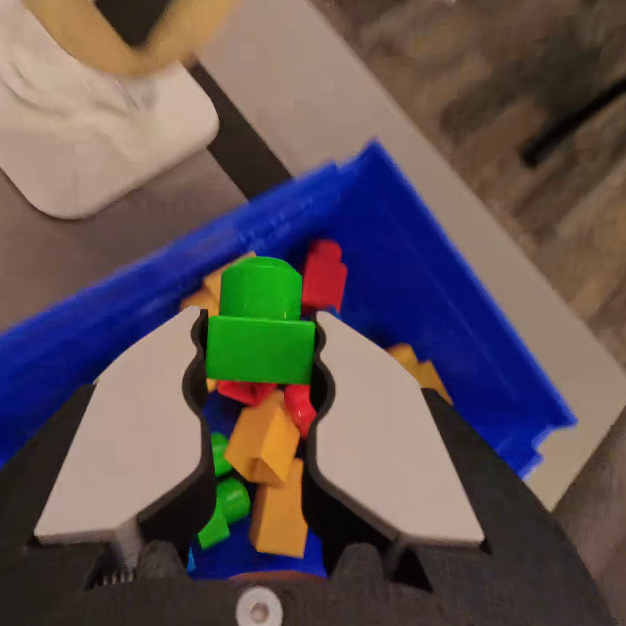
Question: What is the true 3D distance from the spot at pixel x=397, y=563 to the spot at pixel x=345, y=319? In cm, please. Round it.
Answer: about 27 centimetres

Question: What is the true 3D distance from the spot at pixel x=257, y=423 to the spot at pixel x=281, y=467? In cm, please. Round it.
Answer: about 3 centimetres

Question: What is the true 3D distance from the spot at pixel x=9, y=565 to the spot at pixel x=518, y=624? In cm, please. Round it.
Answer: about 7 centimetres

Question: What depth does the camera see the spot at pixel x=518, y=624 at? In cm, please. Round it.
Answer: about 5 centimetres

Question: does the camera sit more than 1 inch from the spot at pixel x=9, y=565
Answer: yes

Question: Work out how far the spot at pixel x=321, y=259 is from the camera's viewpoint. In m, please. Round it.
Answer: about 0.30 metres

